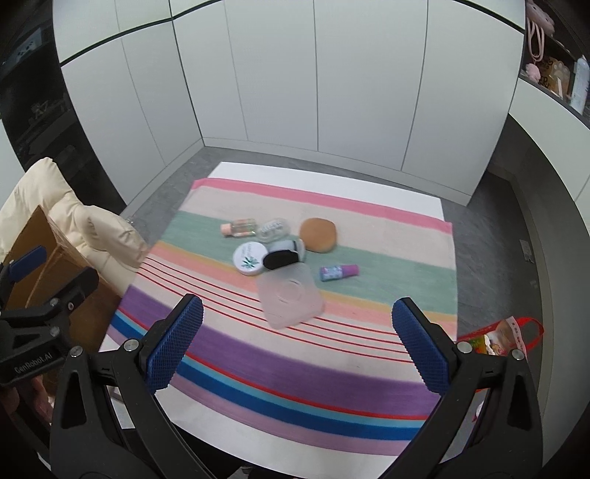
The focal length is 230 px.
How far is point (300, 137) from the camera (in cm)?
119.5
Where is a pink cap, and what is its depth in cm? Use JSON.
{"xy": [349, 270], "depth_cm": 32.6}
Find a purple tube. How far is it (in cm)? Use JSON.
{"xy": [328, 273], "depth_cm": 32.5}
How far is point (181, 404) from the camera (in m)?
0.218
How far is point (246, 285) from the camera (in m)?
0.337
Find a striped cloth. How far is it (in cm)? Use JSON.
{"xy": [336, 381], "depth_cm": 24.1}
